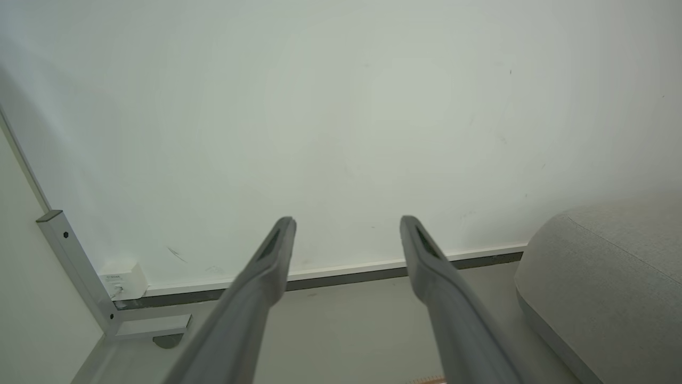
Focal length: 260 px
Q1. What's the depth of the surface at <123, 244> in this frame? Report lengths in cm.
A1. 65.4 cm

Q2. Tell me if the surface at <433, 149> is farther away than the surface at <177, 118>.
A2. yes

Q3. Let me know the depth of the surface at <76, 169>. Report lengths in cm.
A3. 56.1 cm

Q4. Now find how far the surface at <286, 361> is from the surface at <76, 169>. Report lengths in cm.
A4. 65.5 cm

Q5. What depth would a depth sensor at the camera report for the surface at <286, 361>? Report lengths in cm.
A5. 60.2 cm

Q6. Tell me the distance from the camera to the surface at <348, 348>. Report lengths in cm.
A6. 63.0 cm

Q7. What distance separates the surface at <189, 122> from the camera? Report lengths in cm.
A7. 55.8 cm

